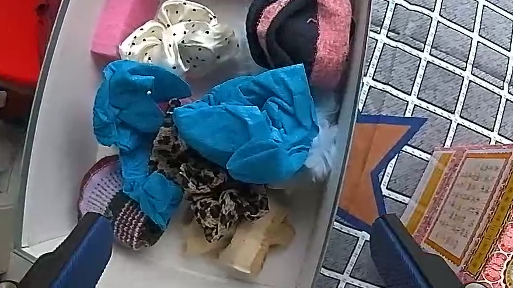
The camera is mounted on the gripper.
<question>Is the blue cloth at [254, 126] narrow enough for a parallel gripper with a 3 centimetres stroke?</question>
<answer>no</answer>
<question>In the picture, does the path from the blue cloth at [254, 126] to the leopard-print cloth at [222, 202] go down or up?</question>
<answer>down</answer>
